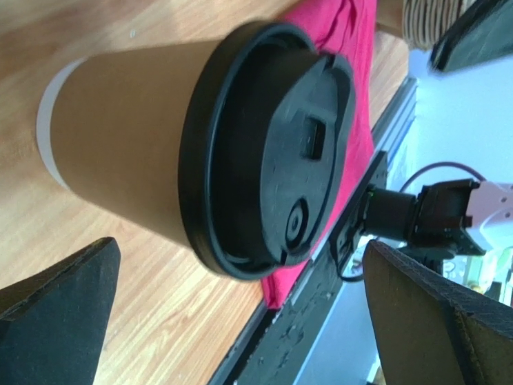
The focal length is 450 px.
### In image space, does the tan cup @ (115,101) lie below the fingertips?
no

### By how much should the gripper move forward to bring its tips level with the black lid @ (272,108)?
roughly 1.5 cm

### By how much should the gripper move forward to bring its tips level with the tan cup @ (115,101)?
roughly 3.8 cm

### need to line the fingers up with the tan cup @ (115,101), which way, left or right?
left

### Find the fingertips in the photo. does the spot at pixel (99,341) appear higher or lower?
lower

